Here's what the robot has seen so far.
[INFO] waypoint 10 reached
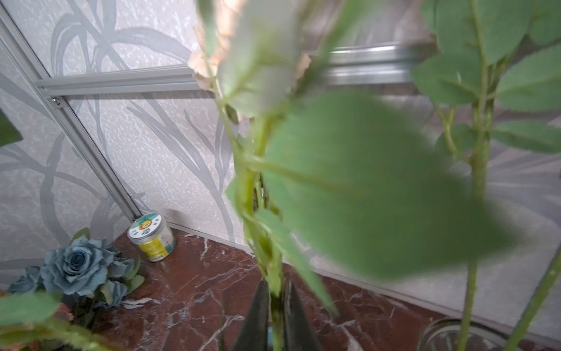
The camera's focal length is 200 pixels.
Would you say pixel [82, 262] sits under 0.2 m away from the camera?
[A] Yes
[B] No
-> B
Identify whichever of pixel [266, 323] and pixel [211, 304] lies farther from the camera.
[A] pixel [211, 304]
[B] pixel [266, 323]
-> A
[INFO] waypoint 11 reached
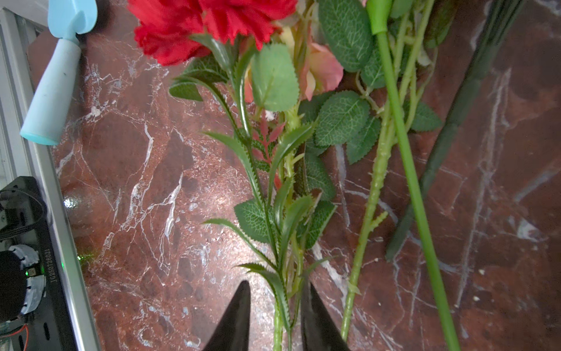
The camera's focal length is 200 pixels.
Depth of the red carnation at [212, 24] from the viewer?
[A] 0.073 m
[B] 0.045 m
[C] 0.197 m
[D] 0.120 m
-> A
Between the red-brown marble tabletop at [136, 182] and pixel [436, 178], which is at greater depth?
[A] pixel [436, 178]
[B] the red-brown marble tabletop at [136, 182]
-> B
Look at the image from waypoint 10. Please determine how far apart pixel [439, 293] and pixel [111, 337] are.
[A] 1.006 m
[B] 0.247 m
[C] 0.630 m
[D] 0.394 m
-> C
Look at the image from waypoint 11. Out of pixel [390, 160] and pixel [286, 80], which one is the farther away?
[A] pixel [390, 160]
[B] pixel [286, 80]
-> A
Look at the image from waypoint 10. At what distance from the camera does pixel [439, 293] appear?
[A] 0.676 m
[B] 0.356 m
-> B
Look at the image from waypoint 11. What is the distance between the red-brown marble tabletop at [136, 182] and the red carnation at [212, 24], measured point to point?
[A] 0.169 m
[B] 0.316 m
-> A
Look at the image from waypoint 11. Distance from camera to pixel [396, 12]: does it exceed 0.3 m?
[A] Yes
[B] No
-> B
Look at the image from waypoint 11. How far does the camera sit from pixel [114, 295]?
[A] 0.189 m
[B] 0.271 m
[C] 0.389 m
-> A
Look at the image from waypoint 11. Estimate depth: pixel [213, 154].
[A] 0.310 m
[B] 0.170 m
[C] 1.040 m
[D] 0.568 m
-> B
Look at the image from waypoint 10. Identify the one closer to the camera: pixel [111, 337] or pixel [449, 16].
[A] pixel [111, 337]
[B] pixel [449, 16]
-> B
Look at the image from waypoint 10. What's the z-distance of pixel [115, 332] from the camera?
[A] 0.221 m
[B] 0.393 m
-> B
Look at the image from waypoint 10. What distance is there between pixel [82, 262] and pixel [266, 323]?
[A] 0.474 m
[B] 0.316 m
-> A
